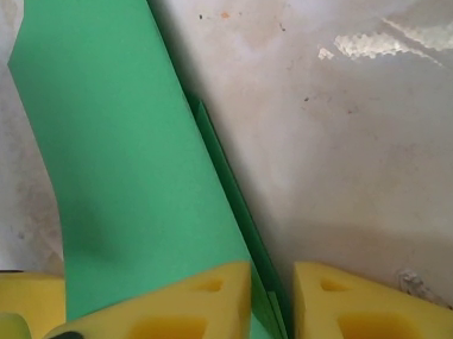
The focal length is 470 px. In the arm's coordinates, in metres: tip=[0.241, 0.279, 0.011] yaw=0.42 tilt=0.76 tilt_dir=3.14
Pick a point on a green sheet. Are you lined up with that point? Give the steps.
Green sheet: at (148, 223)
Where the gripper would land if it went straight down: (284, 277)
Offset right in the picture ≈ -0.047 m
Offset up in the picture ≈ -0.001 m
Picture right, in the arm's axes = (cos(yaw), sin(yaw)) = (cos(0.42), sin(0.42)) = (0.913, 0.408)
Picture up, in the arm's axes = (-sin(yaw), cos(yaw)) = (-0.408, 0.913)
Move = offset right × picture right + offset up × picture up = -0.047 × (0.913, 0.408) + (-0.001) × (-0.408, 0.913) = (-0.043, -0.020) m
Target = tip + move = (0.241, 0.279) + (-0.043, -0.020) = (0.198, 0.259) m
Distance to move = √((-0.043)² + (-0.020)²) = 0.047 m
Lined up (within 0.02 m)? 0.047 ≥ 0.02, so no
